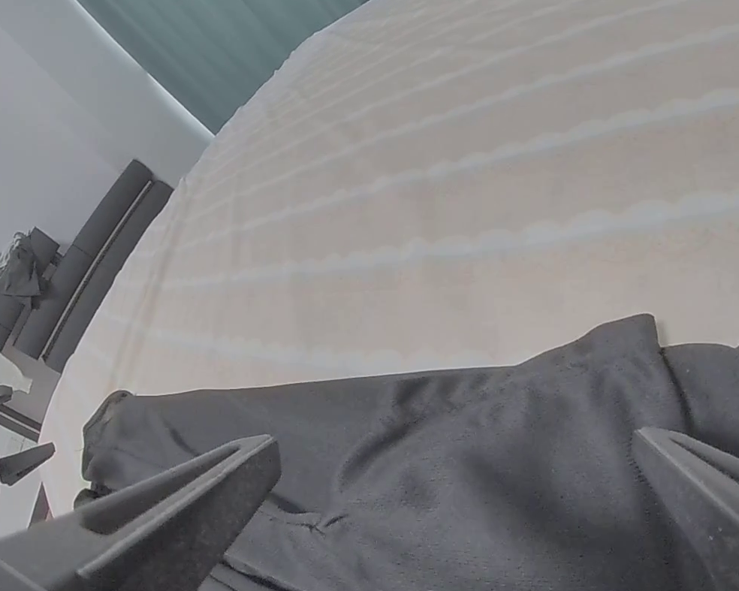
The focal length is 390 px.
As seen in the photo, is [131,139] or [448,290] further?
[131,139]

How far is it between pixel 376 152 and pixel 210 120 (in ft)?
7.849

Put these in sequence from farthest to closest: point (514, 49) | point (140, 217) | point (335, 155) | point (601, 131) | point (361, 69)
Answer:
point (140, 217) → point (361, 69) → point (335, 155) → point (514, 49) → point (601, 131)

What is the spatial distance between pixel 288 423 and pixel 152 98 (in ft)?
8.518

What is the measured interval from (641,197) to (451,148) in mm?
162

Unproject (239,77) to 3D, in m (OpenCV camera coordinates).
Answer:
(-0.745, -1.147, 1.909)

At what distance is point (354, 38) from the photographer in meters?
0.763

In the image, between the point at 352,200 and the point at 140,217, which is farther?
the point at 140,217

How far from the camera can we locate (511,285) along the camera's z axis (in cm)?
19.1

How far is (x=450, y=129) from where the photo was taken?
0.304 m

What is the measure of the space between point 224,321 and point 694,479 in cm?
38.6

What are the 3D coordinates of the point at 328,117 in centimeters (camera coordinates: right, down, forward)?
(-6.4, -24.8, 52.0)

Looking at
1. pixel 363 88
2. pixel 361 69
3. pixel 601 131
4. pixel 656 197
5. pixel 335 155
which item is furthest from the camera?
pixel 361 69

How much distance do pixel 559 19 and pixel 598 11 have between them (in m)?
0.042

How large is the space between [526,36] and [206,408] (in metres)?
0.451

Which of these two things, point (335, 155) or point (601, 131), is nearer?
point (601, 131)

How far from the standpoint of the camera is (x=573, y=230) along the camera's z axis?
180 millimetres

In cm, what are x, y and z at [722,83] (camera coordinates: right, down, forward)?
(20.5, -12.2, 14.9)

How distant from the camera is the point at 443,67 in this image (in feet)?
1.258

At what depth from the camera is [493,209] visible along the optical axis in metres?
0.226

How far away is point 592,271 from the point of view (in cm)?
16.3

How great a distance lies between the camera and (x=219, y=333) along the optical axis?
0.378 meters

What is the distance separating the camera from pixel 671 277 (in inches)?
5.31
